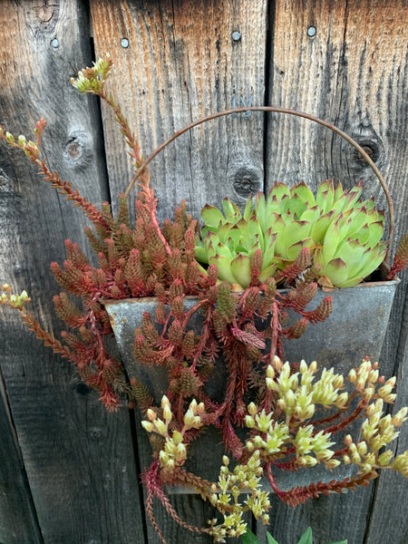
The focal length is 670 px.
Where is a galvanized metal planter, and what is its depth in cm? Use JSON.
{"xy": [316, 343], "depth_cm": 52.4}
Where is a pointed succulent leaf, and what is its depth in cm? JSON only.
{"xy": [331, 242], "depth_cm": 51.0}
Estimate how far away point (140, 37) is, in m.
0.59
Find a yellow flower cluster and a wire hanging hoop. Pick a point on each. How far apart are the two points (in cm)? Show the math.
Yellow flower cluster: pixel (304, 389), depth: about 42.9 cm
Wire hanging hoop: pixel (289, 113), depth: about 56.2 cm
Gap across the image: about 20.8 cm
Depth gap = 56.2 - 42.9 = 13.3 cm
Total distance = sqrt(gap across the image^2 + depth gap^2) = sqrt(20.8^2 + 13.3^2) = 24.7 cm
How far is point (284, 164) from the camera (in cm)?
62.3
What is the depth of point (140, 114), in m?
0.61
